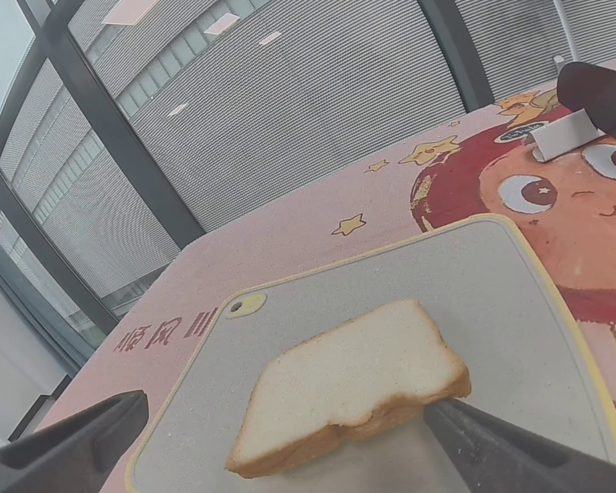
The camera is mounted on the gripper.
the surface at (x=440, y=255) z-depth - 0.19 m
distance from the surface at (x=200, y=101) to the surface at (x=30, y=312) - 2.60 m
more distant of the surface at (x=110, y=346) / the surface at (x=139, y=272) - the surface at (x=139, y=272)
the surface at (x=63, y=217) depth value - 1.73 m
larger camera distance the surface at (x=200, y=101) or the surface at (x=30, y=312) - the surface at (x=30, y=312)
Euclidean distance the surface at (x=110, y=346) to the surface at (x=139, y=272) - 1.72 m
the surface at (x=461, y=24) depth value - 0.76 m
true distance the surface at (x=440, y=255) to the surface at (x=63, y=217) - 2.42 m
